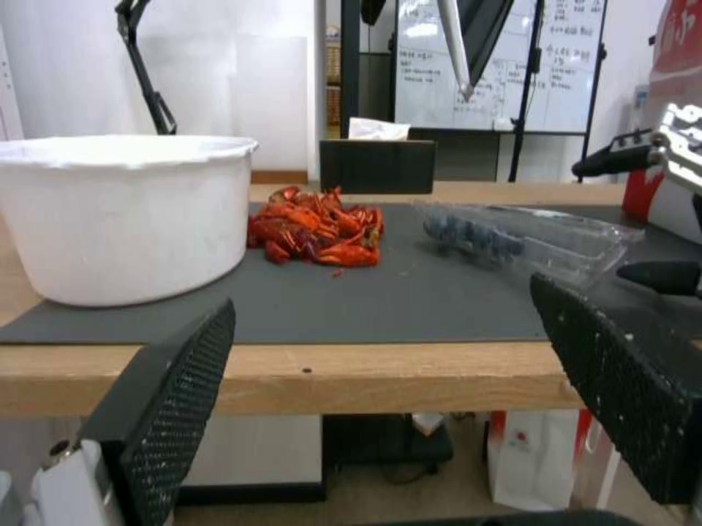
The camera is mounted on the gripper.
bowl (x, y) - 125,211
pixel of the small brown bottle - Not in frame
